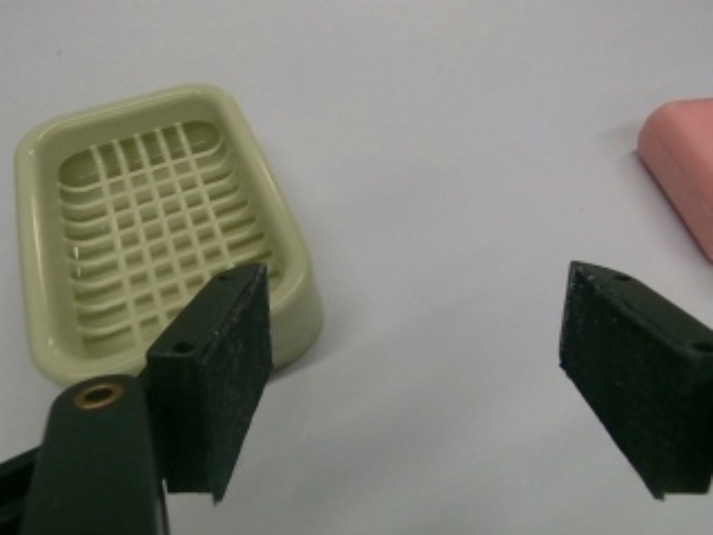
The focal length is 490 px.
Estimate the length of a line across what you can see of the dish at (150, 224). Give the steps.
True size ≈ 9.0 cm
Edges: (18, 247), (296, 222)
Size in pixels = √((296 - 18)² + (247 - 222)²) = 279 px
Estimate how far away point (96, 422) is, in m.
0.06
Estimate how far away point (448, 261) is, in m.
0.19
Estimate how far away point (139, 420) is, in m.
0.06
